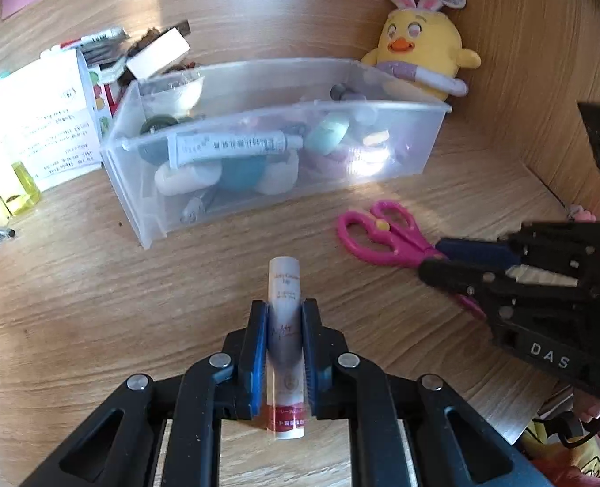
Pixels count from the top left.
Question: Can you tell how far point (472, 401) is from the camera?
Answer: Approximately 10.6 centimeters.

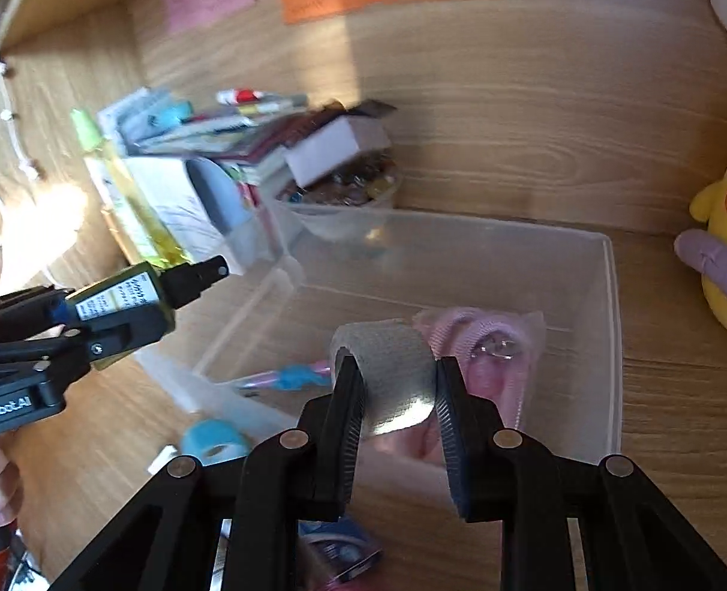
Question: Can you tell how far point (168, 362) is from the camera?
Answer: Approximately 17.6 centimeters.

